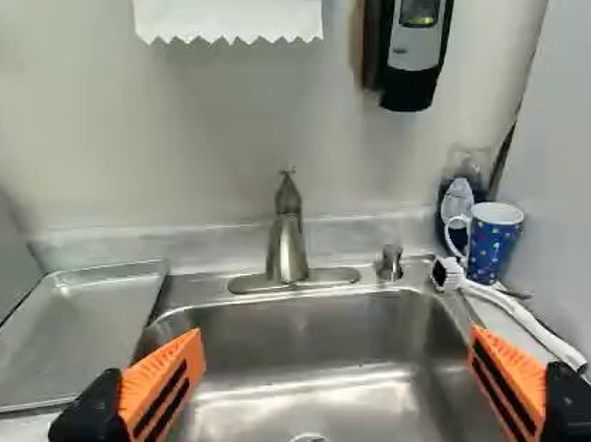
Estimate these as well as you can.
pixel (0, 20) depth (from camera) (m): 0.554
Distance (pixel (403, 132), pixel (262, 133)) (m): 0.267
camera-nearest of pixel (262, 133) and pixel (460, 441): pixel (460, 441)
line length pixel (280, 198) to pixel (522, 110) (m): 0.448
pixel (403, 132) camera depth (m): 0.648
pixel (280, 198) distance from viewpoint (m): 0.580
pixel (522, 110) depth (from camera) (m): 0.567
